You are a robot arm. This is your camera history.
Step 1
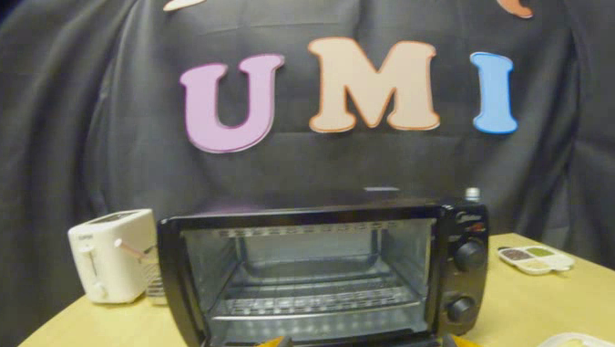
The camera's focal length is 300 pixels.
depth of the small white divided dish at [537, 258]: 47 centimetres.
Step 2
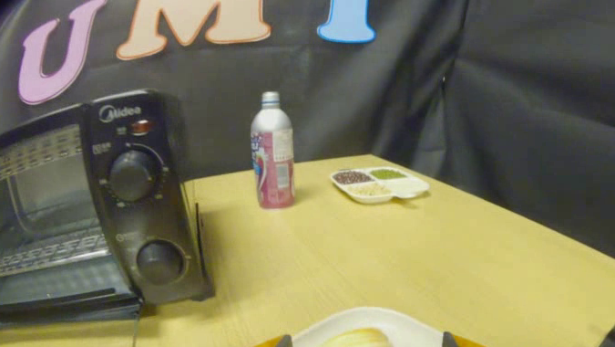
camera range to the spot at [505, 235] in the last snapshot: 34 centimetres.
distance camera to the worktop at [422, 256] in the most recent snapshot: 30 centimetres.
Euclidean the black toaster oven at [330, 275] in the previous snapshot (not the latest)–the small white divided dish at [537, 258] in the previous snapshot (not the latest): 45 centimetres.
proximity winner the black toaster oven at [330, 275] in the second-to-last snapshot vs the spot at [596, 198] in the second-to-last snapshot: The black toaster oven at [330, 275] in the second-to-last snapshot.
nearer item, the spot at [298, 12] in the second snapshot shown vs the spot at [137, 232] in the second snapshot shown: The spot at [137, 232] in the second snapshot shown.
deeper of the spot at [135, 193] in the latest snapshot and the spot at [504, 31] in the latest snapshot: The spot at [504, 31] in the latest snapshot.
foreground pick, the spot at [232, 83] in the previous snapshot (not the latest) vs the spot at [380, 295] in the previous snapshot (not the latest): The spot at [380, 295] in the previous snapshot (not the latest).
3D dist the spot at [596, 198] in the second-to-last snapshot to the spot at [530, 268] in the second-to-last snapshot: 60 centimetres.
